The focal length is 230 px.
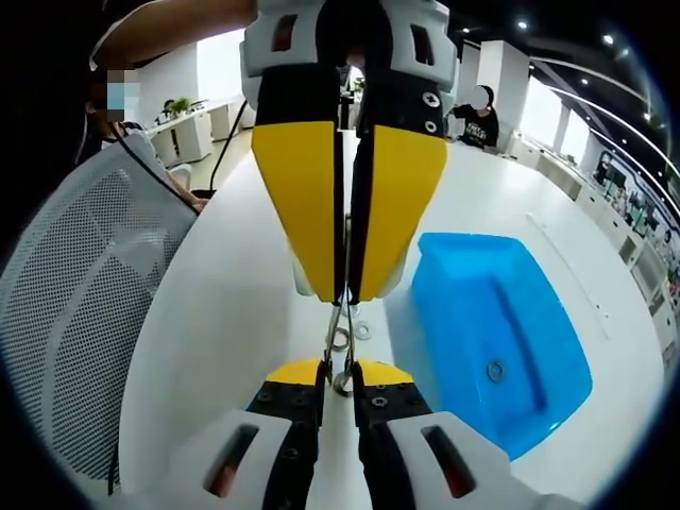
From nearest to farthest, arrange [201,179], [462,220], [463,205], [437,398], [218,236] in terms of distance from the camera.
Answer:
[437,398] < [218,236] < [462,220] < [463,205] < [201,179]

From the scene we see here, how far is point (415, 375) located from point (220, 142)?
13.625ft

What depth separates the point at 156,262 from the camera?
195 millimetres

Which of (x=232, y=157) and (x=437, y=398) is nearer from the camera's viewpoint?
(x=437, y=398)

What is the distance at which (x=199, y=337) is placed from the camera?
0.474 ft

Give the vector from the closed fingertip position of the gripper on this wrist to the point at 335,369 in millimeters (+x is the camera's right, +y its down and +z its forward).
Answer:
(-9, 12, 15)

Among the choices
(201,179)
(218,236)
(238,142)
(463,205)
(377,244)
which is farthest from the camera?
(238,142)

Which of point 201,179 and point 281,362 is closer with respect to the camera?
point 281,362

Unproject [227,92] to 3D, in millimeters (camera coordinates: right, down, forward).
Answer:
(-2089, -3072, 2867)

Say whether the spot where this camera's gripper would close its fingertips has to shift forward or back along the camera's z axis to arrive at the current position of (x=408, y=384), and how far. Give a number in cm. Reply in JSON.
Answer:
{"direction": "back", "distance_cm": 4.6}

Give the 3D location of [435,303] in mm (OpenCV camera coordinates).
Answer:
(65, 30, 146)

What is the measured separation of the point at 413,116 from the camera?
0.050 metres

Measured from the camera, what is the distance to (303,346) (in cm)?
15.1

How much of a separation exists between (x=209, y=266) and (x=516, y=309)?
0.308 metres

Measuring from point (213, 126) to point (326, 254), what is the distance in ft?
13.595

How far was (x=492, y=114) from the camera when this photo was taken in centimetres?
132.5

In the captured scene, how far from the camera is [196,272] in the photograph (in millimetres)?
191

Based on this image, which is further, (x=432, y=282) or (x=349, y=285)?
(x=432, y=282)

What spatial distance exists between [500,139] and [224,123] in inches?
153.21

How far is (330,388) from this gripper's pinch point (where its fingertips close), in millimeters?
25

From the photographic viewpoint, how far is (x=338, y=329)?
0.529 feet

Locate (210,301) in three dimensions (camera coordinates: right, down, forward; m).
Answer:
(-0.114, 0.035, 0.170)

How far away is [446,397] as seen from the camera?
0.376 feet

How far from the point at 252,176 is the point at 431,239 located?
1.036 feet

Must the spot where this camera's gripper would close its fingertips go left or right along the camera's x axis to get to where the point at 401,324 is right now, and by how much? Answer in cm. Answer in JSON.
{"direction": "right", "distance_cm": 4.2}

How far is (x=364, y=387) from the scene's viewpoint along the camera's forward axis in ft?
0.261

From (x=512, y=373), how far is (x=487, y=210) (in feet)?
0.904
